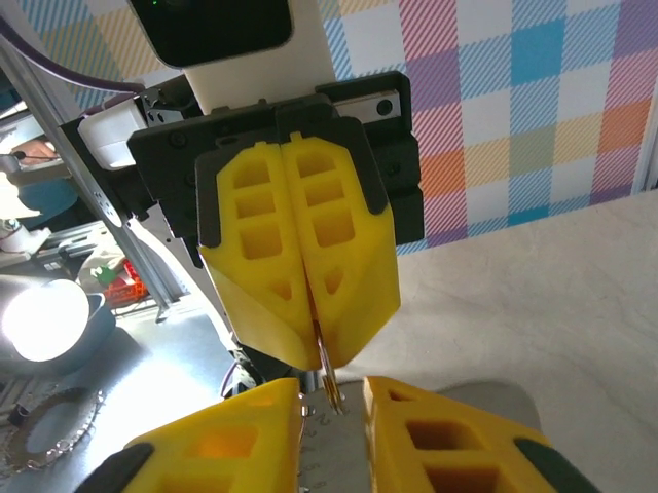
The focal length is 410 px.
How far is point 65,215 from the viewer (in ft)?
4.621

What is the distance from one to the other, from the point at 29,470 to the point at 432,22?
2.975 ft

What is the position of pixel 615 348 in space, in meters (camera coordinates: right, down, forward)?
(0.385, 0.133, 0.529)

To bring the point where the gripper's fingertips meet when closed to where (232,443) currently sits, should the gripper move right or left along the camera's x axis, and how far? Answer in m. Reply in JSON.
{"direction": "left", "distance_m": 0.018}

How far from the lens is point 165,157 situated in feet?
0.460

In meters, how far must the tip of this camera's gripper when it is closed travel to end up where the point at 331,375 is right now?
0.006

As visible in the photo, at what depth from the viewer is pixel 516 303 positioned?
24.75 inches

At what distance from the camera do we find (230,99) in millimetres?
151

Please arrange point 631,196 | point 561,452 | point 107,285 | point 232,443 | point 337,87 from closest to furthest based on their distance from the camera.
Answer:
point 232,443
point 337,87
point 561,452
point 631,196
point 107,285

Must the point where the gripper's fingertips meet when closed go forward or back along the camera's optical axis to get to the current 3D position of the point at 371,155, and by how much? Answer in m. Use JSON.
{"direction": "forward", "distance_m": 0.021}

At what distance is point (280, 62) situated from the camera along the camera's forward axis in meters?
0.144

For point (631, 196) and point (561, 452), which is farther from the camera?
point (631, 196)

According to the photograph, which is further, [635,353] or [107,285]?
[107,285]

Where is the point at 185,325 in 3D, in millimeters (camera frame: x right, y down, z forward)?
(-268, 149, 780)

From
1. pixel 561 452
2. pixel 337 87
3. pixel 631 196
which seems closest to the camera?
pixel 337 87

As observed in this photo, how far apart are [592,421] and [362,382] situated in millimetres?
279

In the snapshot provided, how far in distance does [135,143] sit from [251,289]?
0.076 m

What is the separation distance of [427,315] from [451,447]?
1.975ft

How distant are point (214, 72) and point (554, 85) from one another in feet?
2.418

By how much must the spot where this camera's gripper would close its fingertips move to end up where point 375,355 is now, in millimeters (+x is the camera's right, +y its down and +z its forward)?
(77, 129, 521)

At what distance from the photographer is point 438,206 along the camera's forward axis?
2.646ft

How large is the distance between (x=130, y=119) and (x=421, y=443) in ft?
1.125

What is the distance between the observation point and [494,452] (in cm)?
6.0

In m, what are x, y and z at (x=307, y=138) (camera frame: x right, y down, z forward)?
(-0.005, -0.033, 0.121)

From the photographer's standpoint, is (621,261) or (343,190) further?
(621,261)

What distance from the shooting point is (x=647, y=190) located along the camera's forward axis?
0.817m

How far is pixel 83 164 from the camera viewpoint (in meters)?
0.419
